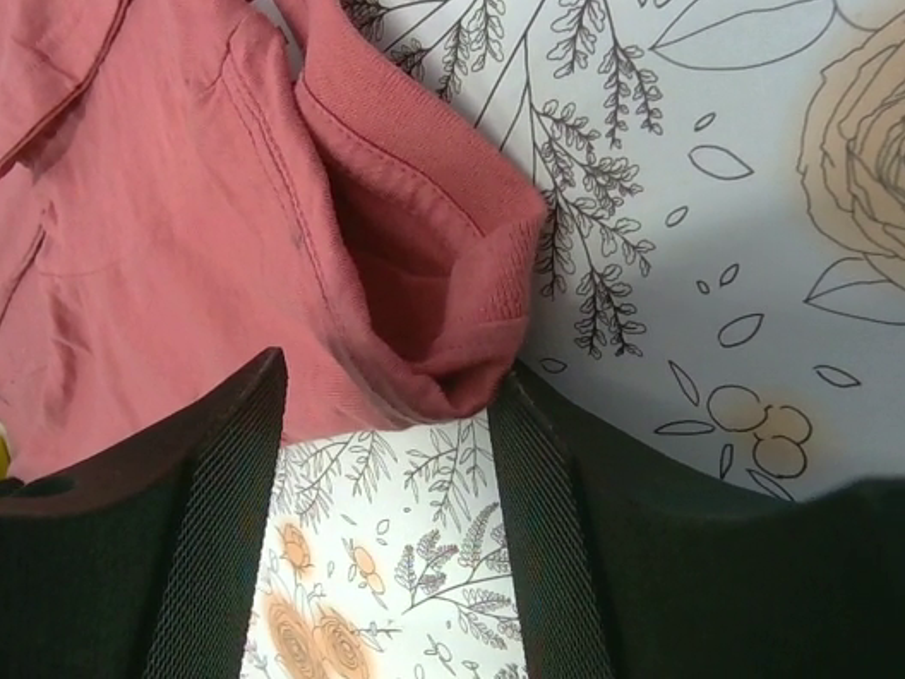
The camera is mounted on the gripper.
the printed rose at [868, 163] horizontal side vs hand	right
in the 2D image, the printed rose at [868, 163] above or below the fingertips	above
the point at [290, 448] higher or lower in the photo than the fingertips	lower
